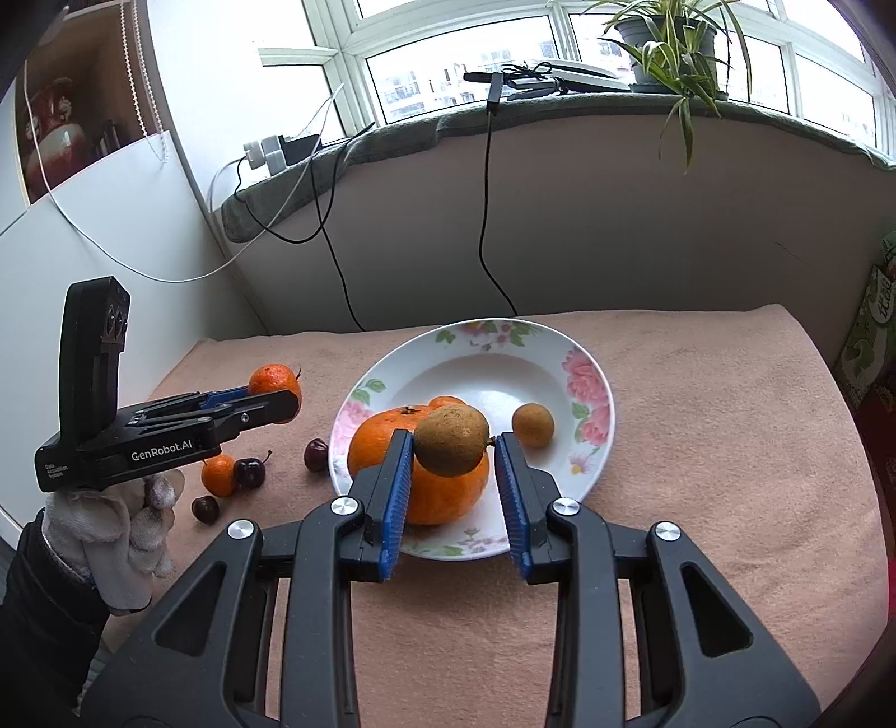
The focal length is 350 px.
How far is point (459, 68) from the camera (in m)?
0.853
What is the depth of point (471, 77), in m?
0.337
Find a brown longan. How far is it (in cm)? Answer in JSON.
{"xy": [451, 442], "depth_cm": 11.2}
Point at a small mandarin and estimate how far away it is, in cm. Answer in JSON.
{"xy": [219, 475], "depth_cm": 22.2}
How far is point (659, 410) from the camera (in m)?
0.199
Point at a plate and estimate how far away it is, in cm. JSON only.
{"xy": [594, 448], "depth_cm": 16.5}
